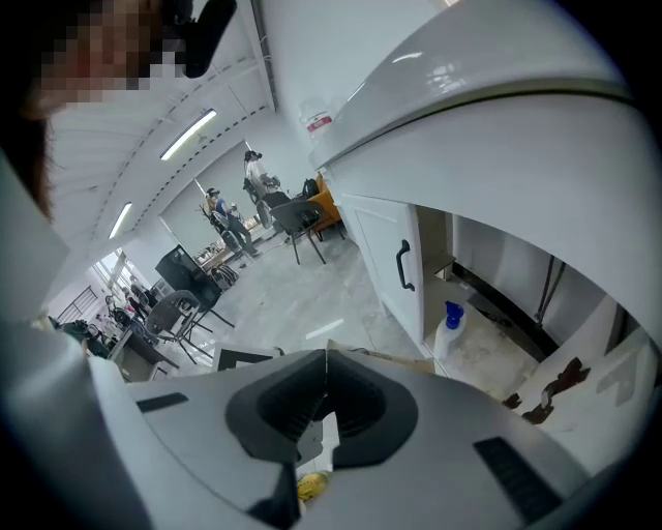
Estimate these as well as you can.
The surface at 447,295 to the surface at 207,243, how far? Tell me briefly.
Roughly 5.14 m in a straight line.
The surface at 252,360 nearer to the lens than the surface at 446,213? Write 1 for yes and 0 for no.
1
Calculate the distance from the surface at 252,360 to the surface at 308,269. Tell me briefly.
Roughly 1.50 m.
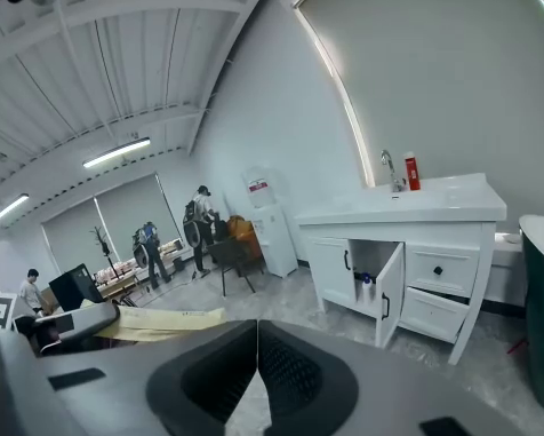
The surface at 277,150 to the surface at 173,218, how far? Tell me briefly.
Roughly 3.50 m in a straight line.
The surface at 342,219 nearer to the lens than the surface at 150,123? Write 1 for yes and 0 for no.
1
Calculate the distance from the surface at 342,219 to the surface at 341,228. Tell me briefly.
Roughly 0.07 m.
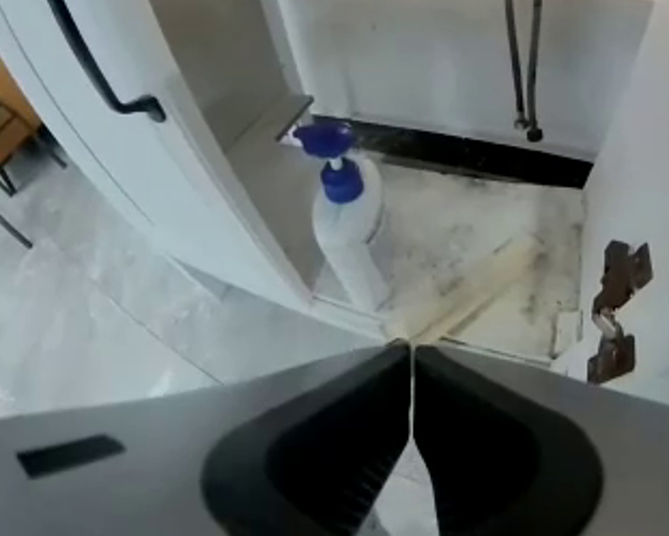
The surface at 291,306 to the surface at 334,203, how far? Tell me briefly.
Roughly 0.22 m in a straight line.
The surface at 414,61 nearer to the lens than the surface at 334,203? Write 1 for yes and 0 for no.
0
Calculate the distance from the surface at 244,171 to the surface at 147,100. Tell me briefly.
Roughly 0.39 m.
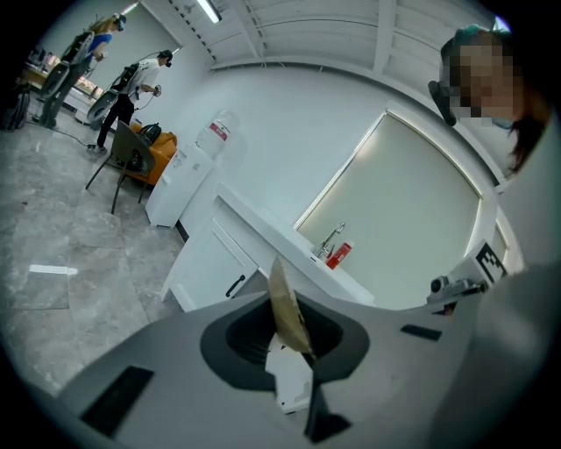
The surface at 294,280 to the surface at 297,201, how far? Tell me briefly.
Roughly 0.70 m in a straight line.
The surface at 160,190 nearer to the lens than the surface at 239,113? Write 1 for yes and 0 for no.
1
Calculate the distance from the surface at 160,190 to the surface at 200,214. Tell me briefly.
Roughly 0.46 m.
